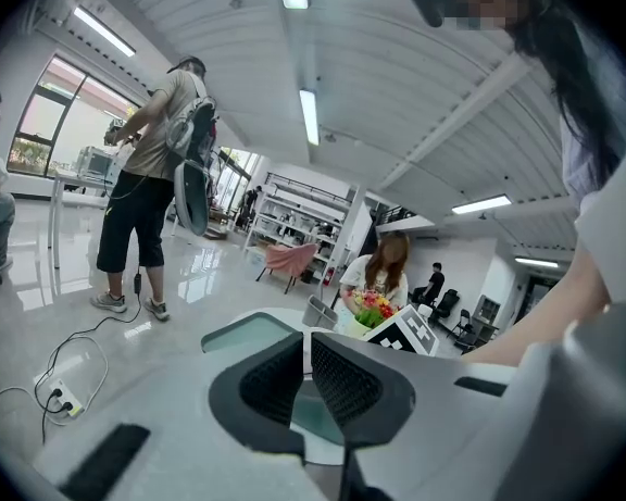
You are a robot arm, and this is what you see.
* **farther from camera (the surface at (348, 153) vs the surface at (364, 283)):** the surface at (348, 153)
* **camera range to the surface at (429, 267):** 16.3 feet
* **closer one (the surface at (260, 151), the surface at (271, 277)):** the surface at (271, 277)
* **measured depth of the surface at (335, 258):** 11.7 feet
